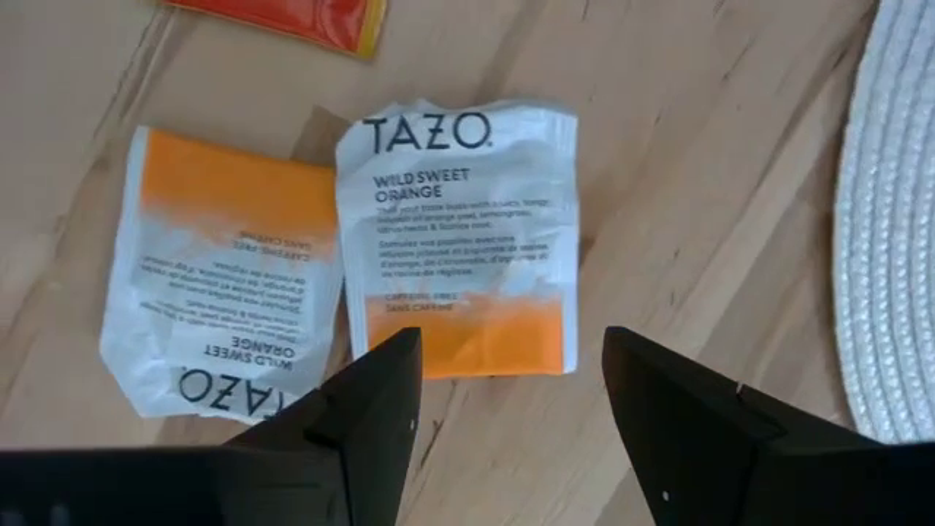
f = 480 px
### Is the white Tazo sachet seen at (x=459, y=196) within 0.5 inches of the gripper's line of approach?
no

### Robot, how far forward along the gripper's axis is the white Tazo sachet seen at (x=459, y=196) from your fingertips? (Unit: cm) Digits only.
4.3

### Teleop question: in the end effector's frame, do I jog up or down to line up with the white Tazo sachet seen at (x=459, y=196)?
up

